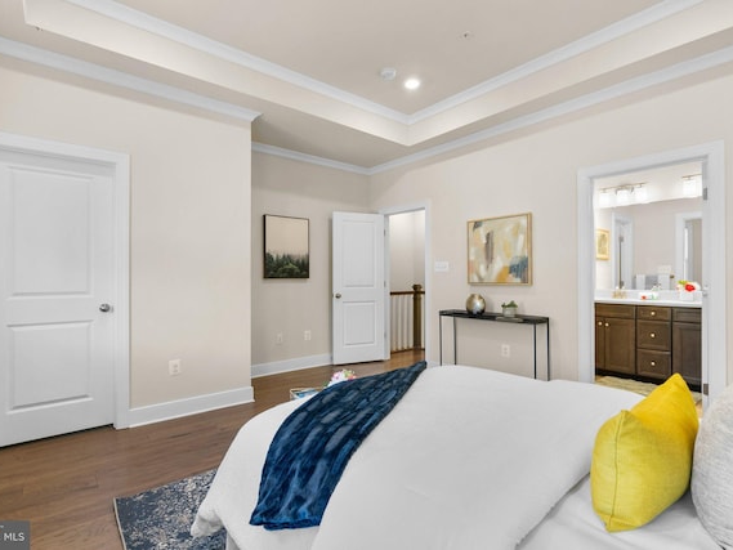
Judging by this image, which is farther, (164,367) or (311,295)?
(311,295)

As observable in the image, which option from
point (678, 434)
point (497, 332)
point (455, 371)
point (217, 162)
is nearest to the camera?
point (678, 434)

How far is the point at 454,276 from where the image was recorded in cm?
465

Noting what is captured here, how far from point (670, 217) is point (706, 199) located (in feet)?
7.55

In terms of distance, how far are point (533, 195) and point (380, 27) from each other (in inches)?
80.8

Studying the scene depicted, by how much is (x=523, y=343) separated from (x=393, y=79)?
275 centimetres

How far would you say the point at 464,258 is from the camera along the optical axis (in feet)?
14.9

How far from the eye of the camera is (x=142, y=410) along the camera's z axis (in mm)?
3126

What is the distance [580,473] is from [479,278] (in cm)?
334

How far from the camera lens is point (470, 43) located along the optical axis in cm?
320

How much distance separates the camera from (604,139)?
11.5 ft

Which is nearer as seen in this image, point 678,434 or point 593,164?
point 678,434

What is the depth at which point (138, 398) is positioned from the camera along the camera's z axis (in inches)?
123

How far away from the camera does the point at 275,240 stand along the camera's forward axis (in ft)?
15.6

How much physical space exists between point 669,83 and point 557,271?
5.33ft

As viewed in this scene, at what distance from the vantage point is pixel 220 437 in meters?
2.92

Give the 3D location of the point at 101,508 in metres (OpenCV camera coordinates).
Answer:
(-1.32, 1.16, 2.02)

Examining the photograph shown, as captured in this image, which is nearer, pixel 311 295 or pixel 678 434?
pixel 678 434

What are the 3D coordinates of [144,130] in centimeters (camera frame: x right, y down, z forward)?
(-171, -111, 315)

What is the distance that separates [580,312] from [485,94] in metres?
2.16

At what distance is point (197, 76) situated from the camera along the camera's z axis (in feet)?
10.2

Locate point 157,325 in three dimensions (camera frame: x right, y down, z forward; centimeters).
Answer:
(-165, 40, 322)

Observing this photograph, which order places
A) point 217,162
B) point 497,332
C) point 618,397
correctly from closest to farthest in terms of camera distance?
point 618,397 → point 217,162 → point 497,332
